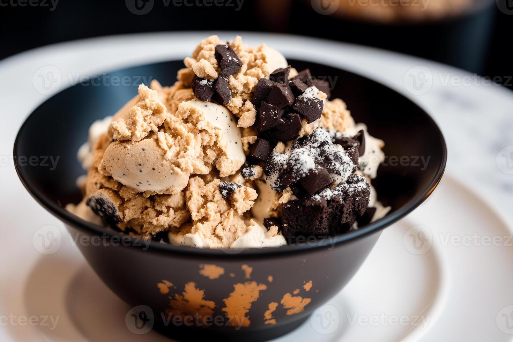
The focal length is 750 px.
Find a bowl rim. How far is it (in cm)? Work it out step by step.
Location: (234, 252)
Edge pixels: (50, 212), (437, 184)
Size in the image = √((437 - 50)² + (212 - 184)²) = 388 px
Actual size ≈ 12.7 cm
Depth = focal length · actual size / size in the image = 750 · 12.7 / 388 = 24.5 cm
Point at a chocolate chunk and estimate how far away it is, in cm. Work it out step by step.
Location: (327, 209)
Edge pixels: (282, 228), (370, 192)
Size in the image = √((370 - 282)² + (228 - 192)²) = 95 px
Actual size ≈ 3.5 cm
Depth = focal length · actual size / size in the image = 750 · 3.5 / 95 = 27.6 cm
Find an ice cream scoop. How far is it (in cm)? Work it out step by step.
Location: (143, 166)
Edge pixels: (104, 154), (187, 181)
Size in the image = √((187 - 104)² + (181 - 154)²) = 87 px
Actual size ≈ 3.2 cm
Depth = focal length · actual size / size in the image = 750 · 3.2 / 87 = 27.6 cm
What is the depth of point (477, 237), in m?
0.33
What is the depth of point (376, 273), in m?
0.32
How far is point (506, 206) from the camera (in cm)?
34.4
